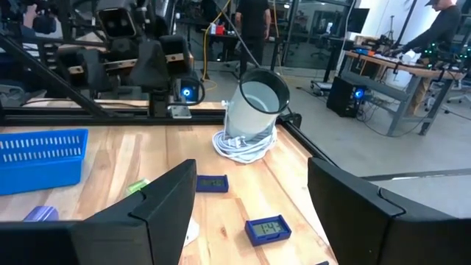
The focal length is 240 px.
Compared to the white charger block at (193, 232), does the purple block at (43, 213) lie to the left or the right in this wrist-camera image?
Left.
Moving the gripper 2.6 inches ahead, are its fingertips left short of the purple block at (43, 213)? True or false?
True.
